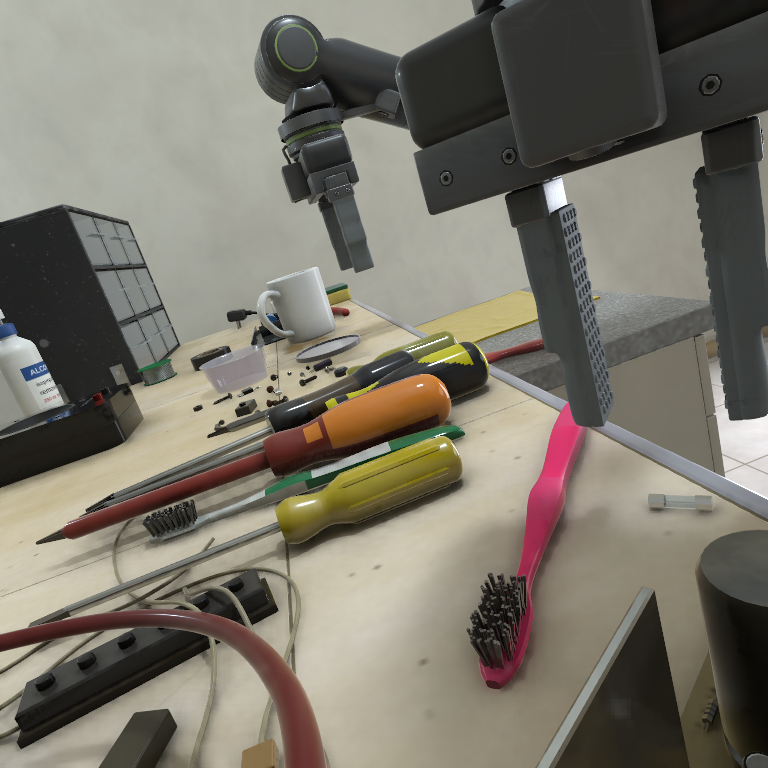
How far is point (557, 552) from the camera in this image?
7.66 inches

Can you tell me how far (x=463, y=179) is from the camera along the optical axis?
168mm

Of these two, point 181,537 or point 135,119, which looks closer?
point 181,537

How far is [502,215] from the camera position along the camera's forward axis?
2445mm

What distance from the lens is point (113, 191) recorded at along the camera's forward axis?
2.12m

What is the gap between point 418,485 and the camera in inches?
9.97

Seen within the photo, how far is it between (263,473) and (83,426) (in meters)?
0.28

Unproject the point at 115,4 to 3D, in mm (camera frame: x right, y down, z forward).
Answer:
(-976, -1380, 1995)

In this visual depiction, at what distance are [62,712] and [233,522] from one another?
12.0 centimetres

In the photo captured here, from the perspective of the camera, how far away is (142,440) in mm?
538

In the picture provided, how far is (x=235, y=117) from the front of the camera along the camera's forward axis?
84.71 inches

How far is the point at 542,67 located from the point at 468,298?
241.7cm

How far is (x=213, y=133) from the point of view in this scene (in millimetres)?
2149

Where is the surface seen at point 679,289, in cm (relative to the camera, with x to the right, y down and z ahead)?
(145.2, -46.4, 269.8)

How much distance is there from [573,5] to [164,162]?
234.2 centimetres

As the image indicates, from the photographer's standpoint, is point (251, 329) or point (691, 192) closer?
point (251, 329)

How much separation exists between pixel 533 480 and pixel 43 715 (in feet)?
0.67

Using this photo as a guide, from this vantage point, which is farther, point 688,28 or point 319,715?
point 319,715

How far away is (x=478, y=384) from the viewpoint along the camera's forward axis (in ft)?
1.22

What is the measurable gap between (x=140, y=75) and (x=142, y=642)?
94.00 inches

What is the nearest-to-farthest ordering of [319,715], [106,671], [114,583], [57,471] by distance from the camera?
1. [319,715]
2. [106,671]
3. [114,583]
4. [57,471]

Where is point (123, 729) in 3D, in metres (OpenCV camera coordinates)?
(-0.079, 0.105, 0.166)

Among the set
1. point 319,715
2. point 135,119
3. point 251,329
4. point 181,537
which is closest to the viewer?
point 319,715
